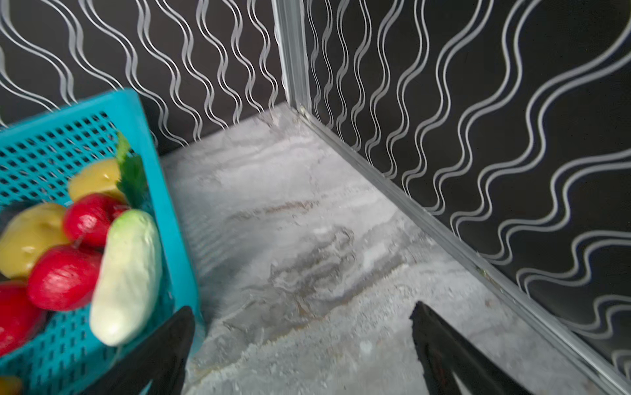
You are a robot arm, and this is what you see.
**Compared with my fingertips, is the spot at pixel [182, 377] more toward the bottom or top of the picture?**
Bottom.

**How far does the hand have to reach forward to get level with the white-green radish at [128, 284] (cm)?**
8.2 cm.

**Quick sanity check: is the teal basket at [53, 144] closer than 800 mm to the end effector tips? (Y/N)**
Y.

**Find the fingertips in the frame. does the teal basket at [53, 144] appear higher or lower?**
Higher.

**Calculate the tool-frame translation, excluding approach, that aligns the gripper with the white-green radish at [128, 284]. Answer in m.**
Left: 0.157 m, down: 0.072 m.

